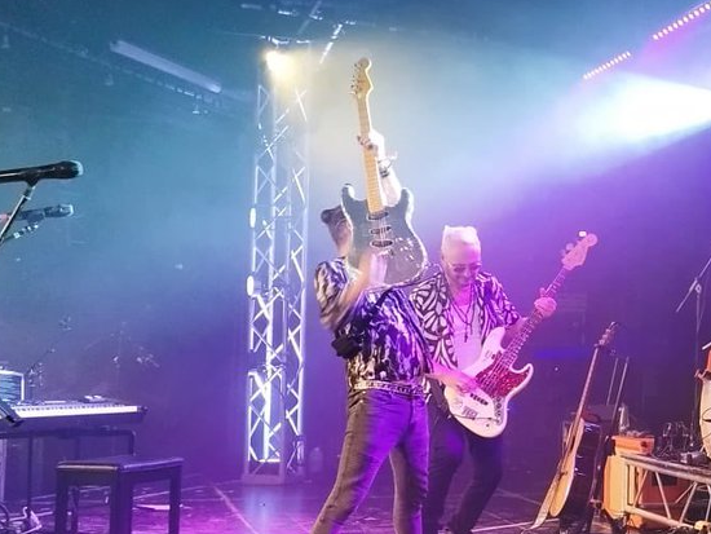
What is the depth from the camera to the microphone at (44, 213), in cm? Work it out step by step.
Edge pixels: (17, 218), (73, 207)
Physical size across the line of sight ≈ 25.5 cm
Apparent size = √((73 - 17)² + (218 - 207)²) = 57 px
Focal length ≈ 970 px
Depth = focal length · physical size / apparent size = 970 · 25.5 / 57 = 433.9 cm
